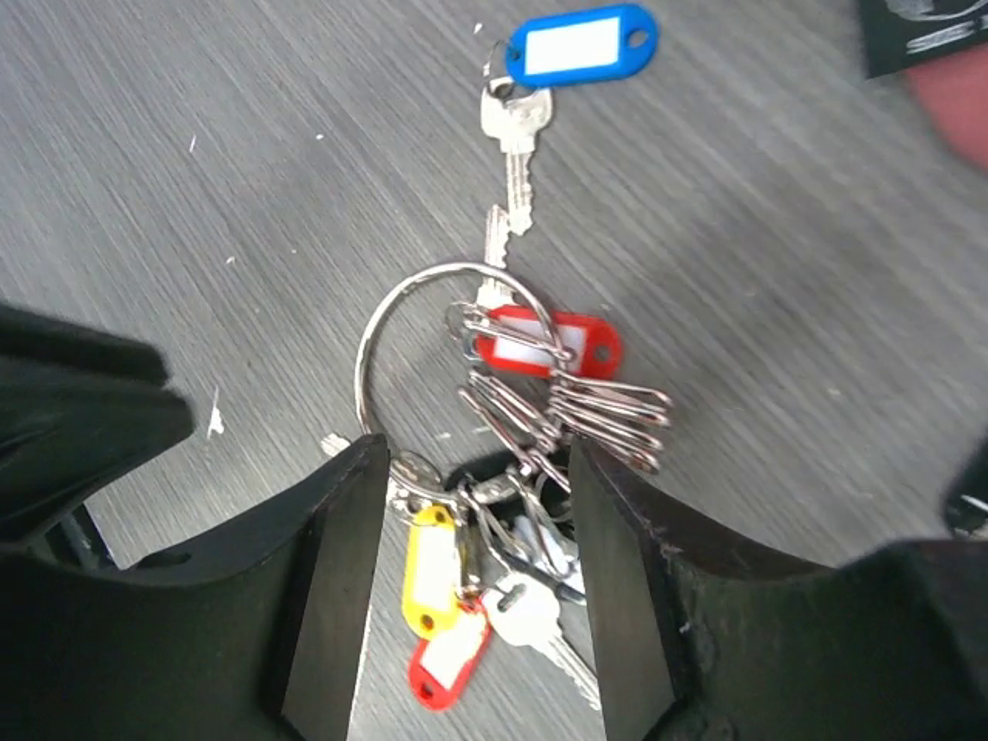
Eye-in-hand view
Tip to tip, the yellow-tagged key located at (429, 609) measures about 2 in.
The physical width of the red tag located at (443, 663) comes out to 1 in.
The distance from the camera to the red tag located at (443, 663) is 9 in.
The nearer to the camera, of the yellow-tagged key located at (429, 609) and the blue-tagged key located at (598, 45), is the blue-tagged key.
